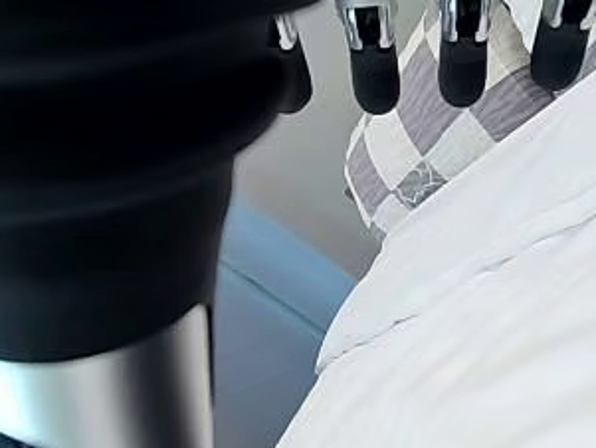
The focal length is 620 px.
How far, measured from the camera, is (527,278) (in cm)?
56.8

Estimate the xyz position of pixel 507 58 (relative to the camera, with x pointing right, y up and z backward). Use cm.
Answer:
(30.8, 24.4, -87.8)

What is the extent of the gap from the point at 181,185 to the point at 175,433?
0.034m

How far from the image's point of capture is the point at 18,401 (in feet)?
0.249

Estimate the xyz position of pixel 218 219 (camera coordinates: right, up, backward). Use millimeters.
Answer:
(-9, 1, -73)

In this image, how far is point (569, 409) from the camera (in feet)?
1.350

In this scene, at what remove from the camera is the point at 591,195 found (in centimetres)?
52.1

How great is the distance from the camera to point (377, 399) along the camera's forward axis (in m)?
0.707

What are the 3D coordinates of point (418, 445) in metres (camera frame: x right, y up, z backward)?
(0.110, -0.200, -0.562)

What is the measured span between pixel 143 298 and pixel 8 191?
0.059 feet

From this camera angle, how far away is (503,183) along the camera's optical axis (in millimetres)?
682

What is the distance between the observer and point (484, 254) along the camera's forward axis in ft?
2.112

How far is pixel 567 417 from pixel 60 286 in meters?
0.417

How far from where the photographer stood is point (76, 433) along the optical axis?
0.077 metres

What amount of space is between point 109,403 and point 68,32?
0.138ft

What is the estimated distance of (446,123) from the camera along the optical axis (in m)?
1.048
